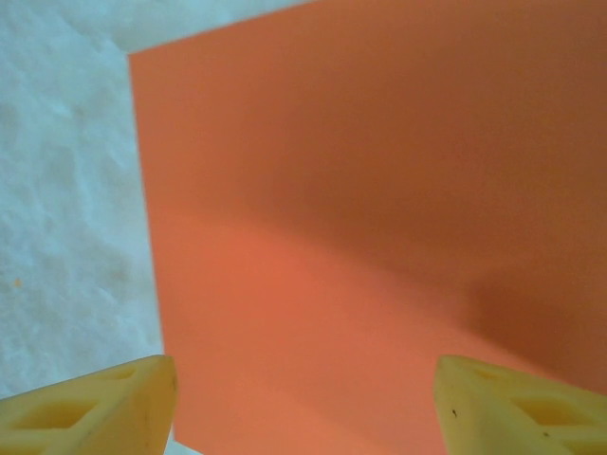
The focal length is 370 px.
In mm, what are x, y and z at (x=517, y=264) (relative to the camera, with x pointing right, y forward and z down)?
(56, 98, 9)

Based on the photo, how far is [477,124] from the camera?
9.7cm

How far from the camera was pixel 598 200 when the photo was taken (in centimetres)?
8.7

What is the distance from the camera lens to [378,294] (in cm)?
12.0

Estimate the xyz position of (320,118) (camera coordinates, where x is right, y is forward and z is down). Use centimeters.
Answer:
(0.5, 11.9, -3.6)

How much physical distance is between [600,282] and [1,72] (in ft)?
0.990

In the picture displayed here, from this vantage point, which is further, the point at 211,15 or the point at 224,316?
the point at 224,316

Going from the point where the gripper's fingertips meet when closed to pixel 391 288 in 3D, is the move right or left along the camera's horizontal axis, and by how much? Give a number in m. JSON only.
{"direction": "right", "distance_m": 0.027}

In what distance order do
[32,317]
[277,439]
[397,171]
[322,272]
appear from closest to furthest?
[397,171]
[322,272]
[277,439]
[32,317]

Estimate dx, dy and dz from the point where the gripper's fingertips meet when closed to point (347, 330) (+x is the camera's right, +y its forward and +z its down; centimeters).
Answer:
(1.5, 3.6, -0.1)

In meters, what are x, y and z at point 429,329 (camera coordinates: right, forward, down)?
(0.038, 0.114, 0.030)

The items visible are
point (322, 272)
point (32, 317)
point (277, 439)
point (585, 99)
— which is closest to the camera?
point (585, 99)

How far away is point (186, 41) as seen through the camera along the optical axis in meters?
0.142

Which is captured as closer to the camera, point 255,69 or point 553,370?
point 553,370

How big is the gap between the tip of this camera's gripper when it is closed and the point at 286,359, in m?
0.055

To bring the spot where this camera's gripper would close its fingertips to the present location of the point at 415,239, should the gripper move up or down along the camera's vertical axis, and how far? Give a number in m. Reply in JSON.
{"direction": "up", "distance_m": 0.033}

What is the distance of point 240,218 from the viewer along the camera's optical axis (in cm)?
14.4

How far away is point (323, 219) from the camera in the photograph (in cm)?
12.6

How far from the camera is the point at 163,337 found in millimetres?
186

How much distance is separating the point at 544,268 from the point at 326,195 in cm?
6.5

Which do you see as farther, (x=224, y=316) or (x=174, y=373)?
(x=224, y=316)

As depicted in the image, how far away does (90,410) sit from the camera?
0.213ft

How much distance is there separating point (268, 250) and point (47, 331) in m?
0.209

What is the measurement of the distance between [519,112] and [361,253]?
2.30 inches

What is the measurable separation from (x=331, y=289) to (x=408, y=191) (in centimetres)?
4.3

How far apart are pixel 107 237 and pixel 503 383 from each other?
189 mm

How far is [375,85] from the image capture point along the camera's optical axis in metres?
0.108
